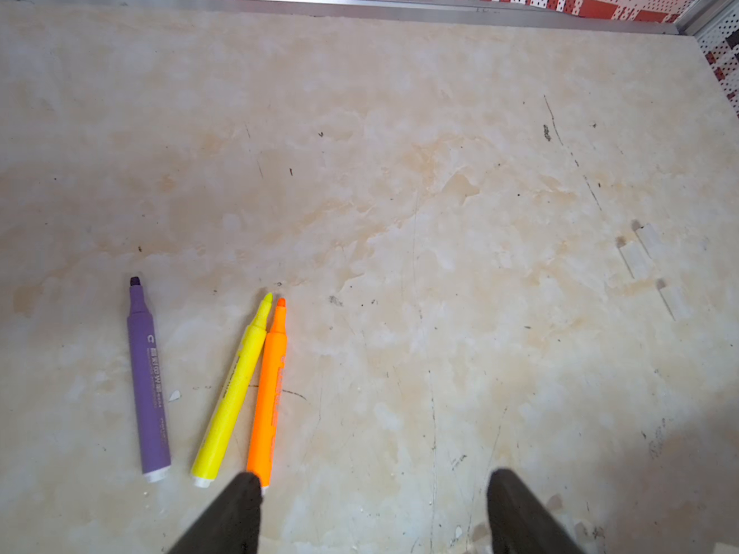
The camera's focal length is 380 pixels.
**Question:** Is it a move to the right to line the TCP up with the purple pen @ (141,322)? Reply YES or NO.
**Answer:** NO.

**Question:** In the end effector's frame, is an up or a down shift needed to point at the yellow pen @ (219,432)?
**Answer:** Down.

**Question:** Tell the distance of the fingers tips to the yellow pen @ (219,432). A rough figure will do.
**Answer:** Approx. 7 inches.

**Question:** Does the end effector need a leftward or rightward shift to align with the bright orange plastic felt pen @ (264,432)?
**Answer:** Left.

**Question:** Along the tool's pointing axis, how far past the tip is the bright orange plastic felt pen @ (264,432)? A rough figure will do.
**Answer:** Approx. 5 inches.

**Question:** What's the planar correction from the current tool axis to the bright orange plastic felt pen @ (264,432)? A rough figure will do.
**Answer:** Left 3 inches / down 4 inches.

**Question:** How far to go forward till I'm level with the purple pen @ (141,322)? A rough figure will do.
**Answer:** Approx. 6 inches.

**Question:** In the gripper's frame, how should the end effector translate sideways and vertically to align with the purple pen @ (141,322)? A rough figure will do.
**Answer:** Left 6 inches / down 2 inches.

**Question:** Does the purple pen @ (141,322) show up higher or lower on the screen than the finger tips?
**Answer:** Higher.

